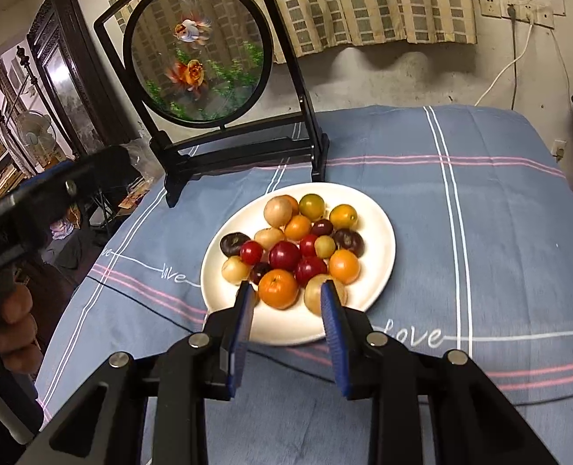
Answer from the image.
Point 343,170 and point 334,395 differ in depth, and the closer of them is point 334,395.
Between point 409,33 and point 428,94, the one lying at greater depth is point 428,94.
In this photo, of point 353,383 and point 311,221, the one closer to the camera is point 353,383.
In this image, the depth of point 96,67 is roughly 1046 millimetres.
